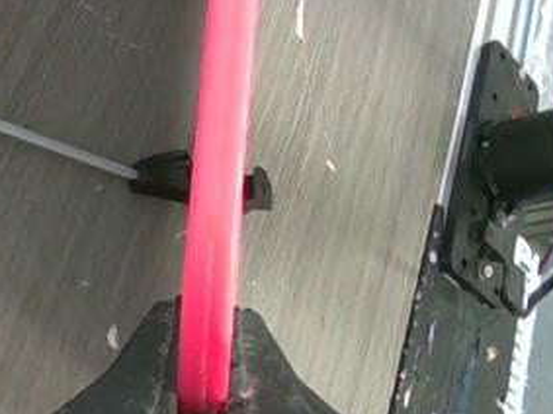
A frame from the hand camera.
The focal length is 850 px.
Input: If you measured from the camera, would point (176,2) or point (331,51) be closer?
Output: Point (176,2)
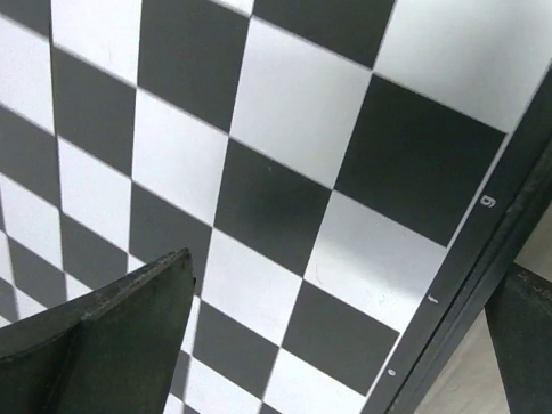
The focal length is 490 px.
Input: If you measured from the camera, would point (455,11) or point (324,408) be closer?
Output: Point (455,11)
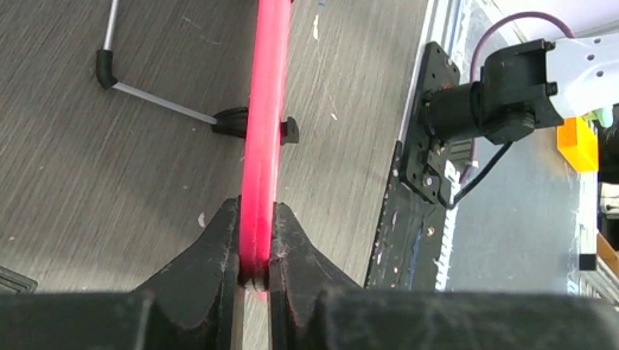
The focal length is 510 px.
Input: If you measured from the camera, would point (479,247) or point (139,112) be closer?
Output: Point (139,112)
